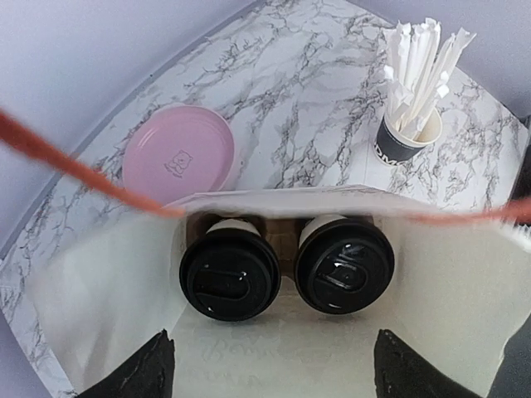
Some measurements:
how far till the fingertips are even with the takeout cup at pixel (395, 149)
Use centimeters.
About 30.9 centimeters.

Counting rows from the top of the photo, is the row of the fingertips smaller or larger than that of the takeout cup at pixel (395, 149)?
The row number is larger for the fingertips.

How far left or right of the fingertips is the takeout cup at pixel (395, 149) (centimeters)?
For the takeout cup at pixel (395, 149): 17.7 centimeters right.

